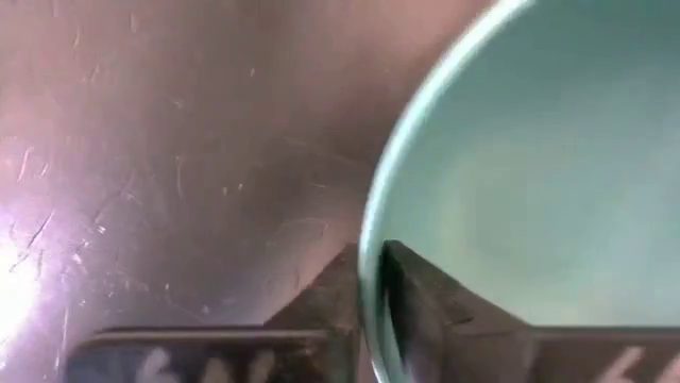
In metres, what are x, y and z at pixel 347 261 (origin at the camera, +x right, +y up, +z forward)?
(0.001, -0.017, 0.088)

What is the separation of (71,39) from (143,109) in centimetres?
3.9

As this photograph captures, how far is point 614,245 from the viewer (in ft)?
0.412

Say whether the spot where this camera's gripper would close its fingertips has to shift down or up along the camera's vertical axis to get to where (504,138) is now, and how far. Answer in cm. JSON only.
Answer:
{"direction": "up", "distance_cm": 3.8}

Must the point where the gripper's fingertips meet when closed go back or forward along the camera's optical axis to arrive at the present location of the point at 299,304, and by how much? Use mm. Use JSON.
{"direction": "back", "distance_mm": 44}

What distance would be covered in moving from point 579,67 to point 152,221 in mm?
177

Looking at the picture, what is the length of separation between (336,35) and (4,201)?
0.563 ft

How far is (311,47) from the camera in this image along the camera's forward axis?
13.4 cm

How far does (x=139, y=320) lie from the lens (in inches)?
6.80

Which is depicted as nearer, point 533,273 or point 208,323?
point 533,273

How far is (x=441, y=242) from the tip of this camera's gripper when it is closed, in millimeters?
28

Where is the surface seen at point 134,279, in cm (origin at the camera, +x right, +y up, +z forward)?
(-10.2, -4.1, 16.7)

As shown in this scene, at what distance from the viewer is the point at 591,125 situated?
0.113 meters

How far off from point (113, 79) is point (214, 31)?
4.9 cm

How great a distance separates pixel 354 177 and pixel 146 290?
0.117 m

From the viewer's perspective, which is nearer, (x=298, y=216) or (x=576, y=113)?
(x=576, y=113)

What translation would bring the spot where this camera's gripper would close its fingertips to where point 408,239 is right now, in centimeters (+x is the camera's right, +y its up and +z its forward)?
(1.2, 0.4, 0.8)

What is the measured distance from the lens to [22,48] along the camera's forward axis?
0.466 ft

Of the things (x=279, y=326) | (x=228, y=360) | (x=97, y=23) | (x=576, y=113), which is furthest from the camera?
(x=97, y=23)

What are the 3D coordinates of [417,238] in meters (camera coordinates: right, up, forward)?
(0.025, -0.015, 0.119)

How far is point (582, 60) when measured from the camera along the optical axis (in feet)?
0.342

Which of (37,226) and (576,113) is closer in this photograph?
(576,113)

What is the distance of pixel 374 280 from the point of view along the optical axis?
94 millimetres

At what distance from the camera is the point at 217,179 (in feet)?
0.494

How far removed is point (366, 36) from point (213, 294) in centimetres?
13.5

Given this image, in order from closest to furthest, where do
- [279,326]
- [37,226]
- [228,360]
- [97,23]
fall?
[228,360], [279,326], [97,23], [37,226]

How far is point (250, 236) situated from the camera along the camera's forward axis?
6.16 inches
